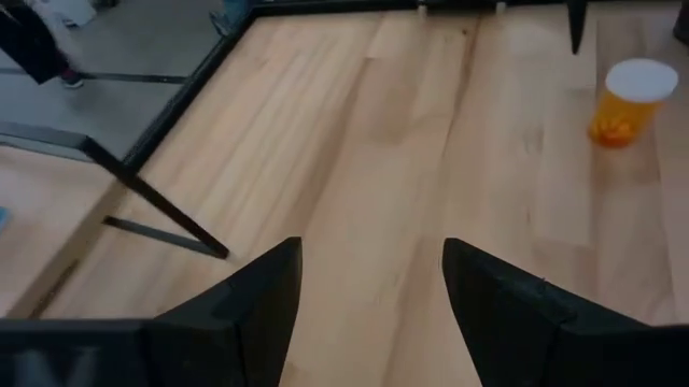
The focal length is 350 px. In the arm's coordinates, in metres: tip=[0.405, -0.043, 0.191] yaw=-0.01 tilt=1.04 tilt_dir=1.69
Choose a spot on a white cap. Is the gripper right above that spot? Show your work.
White cap: pixel (642, 80)
Going straight down, the gripper lands at: (416, 381)
Offset right in the picture ≈ 0.212 m
Offset up in the picture ≈ 0.198 m
Picture right, in the arm's axes = (cos(yaw), sin(yaw)) = (cos(-0.01), sin(-0.01)) = (1.000, -0.010)
Picture up, in the arm's axes = (-sin(yaw), cos(yaw)) = (0.010, 1.000)
Move = offset right × picture right + offset up × picture up = 0.212 × (1.000, -0.010) + 0.198 × (0.010, 1.000) = (0.214, 0.196) m
Target = tip + move = (0.405, -0.043) + (0.214, 0.196) = (0.619, 0.153) m
Length of the move = √(0.214² + 0.196²) = 0.290 m
Lined up (within 0.02 m)? 0.290 ≥ 0.02, so no
